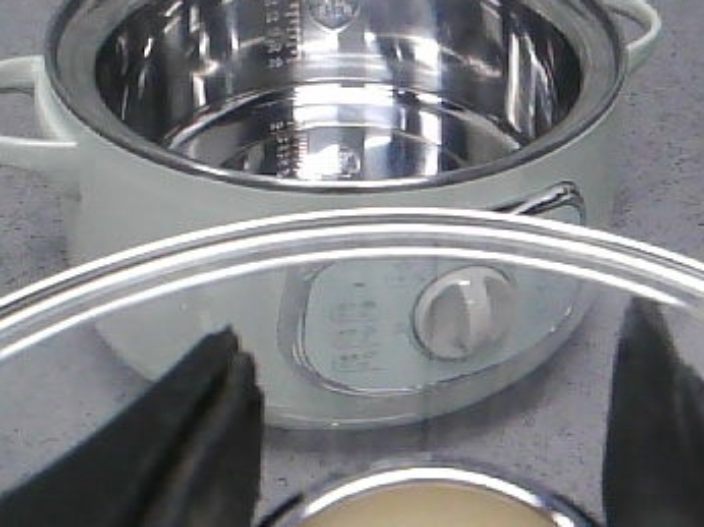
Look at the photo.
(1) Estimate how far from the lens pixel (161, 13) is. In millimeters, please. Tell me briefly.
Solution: Pixel (161, 13) has a depth from the camera of 467 millimetres.
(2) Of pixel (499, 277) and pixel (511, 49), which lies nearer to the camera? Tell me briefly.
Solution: Of pixel (511, 49) and pixel (499, 277), the one nearer the lens is pixel (499, 277).
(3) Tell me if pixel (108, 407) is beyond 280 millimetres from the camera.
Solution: Yes.
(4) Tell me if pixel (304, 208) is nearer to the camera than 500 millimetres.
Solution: Yes.
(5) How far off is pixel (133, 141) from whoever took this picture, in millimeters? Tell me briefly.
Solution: The depth of pixel (133, 141) is 347 millimetres.
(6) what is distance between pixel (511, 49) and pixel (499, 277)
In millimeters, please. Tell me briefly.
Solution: Pixel (511, 49) and pixel (499, 277) sit about 166 millimetres from each other.
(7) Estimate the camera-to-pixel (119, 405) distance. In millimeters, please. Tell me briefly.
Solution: The distance from the camera to pixel (119, 405) is 435 millimetres.
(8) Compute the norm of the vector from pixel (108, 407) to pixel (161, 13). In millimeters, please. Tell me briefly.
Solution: distance from pixel (108, 407) to pixel (161, 13) is roughly 178 millimetres
